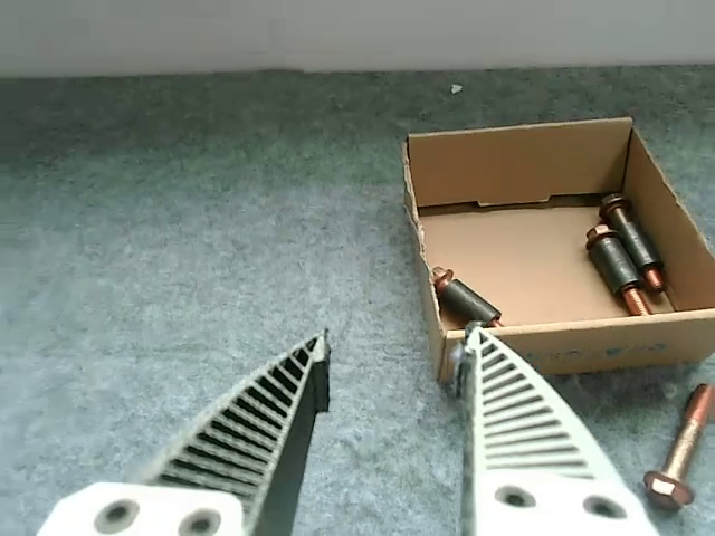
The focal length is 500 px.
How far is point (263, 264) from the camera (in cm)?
34.2
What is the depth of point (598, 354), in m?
0.263
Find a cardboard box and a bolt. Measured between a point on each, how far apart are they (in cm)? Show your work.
Cardboard box: pixel (503, 200), depth ≈ 35.3 cm
Bolt: pixel (617, 212), depth ≈ 33.3 cm
Gap in the image plane ≈ 7.0 cm
Depth gap = 35.3 - 33.3 = 2.0 cm
Total distance = sqrt(gap in the image plane^2 + depth gap^2) = sqrt(7.0^2 + 2.0^2) = 7.3 cm
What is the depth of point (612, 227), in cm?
33.2
